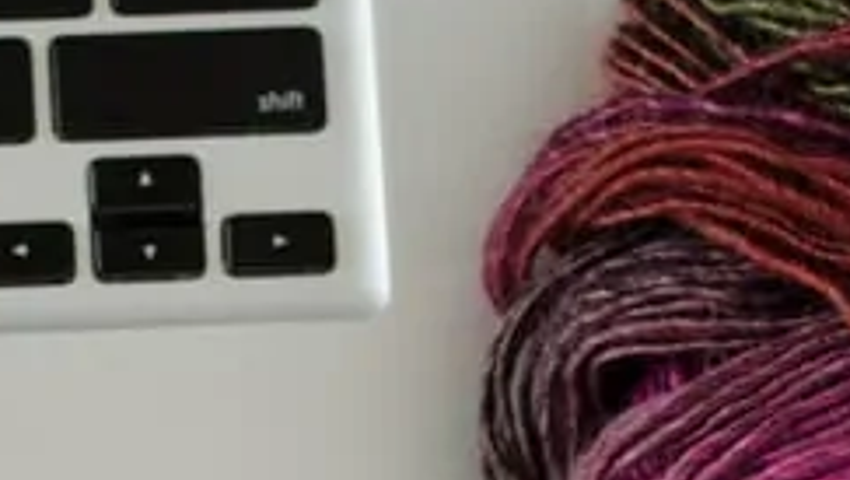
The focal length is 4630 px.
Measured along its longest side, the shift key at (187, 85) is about 0.040 meters.
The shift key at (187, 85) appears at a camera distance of 0.687 meters.
